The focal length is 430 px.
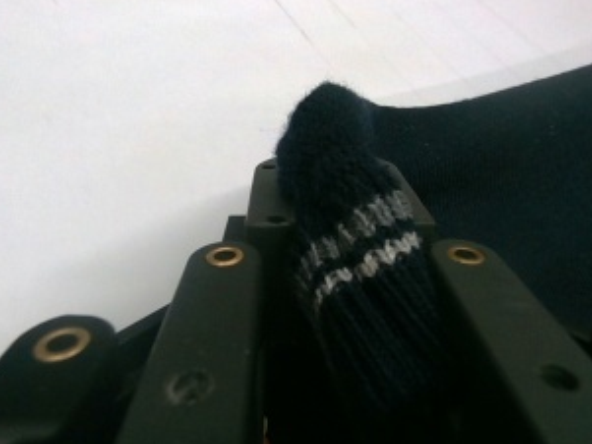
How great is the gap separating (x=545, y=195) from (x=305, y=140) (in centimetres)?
12.2

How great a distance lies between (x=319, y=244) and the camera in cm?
8.4

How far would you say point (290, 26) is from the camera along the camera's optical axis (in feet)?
0.741

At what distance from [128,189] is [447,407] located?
0.131m

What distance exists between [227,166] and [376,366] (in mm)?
115

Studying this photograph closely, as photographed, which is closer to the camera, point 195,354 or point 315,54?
point 195,354

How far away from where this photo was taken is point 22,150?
16.3cm

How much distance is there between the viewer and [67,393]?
0.174 feet

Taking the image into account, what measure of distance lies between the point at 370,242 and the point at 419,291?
13 mm

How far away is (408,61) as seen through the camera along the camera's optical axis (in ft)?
0.718

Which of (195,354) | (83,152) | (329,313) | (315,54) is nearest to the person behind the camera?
(195,354)

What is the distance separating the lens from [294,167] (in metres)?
0.099

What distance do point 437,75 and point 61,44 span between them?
18.2 centimetres

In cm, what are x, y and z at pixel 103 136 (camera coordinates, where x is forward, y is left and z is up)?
(17.1, 7.7, 3.4)

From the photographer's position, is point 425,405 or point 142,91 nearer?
point 425,405

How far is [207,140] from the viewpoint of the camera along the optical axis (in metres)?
0.175

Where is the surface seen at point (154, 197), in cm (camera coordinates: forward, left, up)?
(15.7, 5.2, 0.9)

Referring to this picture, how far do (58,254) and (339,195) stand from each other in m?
0.103

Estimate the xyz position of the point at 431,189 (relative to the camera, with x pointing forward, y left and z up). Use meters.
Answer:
(0.164, -0.052, 0.012)

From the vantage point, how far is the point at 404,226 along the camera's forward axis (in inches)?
3.23

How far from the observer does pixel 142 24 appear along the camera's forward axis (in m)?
0.214

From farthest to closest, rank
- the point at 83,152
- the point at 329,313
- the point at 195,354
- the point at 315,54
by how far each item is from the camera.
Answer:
the point at 315,54 → the point at 83,152 → the point at 329,313 → the point at 195,354

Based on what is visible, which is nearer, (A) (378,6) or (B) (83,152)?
(B) (83,152)
